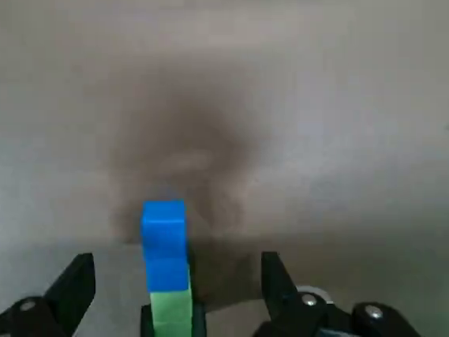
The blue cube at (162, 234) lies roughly 0.034 m from the fingertips.
